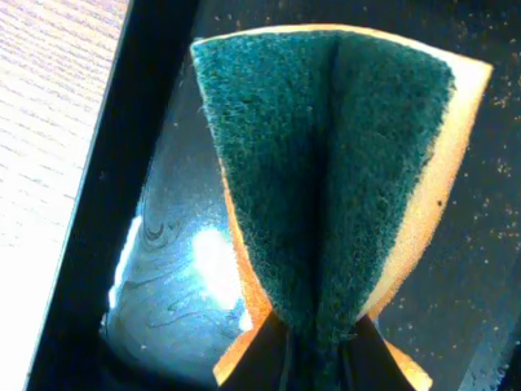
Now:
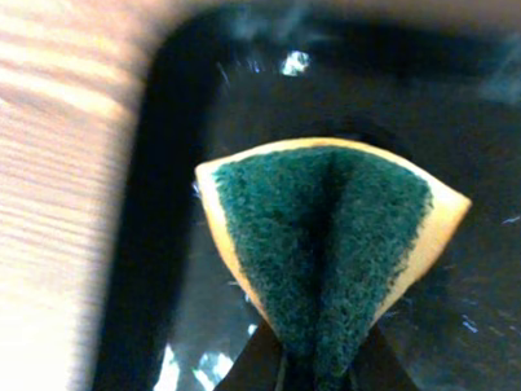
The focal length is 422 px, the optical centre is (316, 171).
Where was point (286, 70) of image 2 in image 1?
out of view
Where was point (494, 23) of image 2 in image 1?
out of view
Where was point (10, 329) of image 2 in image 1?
[27, 0]
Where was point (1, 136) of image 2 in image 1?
out of view
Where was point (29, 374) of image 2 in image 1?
[45, 46]
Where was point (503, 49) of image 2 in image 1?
out of view
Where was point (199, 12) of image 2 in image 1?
out of view
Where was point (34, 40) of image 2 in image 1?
out of view
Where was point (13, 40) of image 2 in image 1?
out of view
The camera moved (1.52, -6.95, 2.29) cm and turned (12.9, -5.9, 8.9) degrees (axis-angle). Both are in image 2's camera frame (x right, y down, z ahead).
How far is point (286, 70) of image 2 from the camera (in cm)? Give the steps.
In image 1: out of view, so can't triangulate
Estimated depth ≈ 15.2 cm
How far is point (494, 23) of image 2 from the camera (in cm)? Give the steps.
In image 1: out of view, so can't triangulate
Estimated depth ≈ 14.8 cm
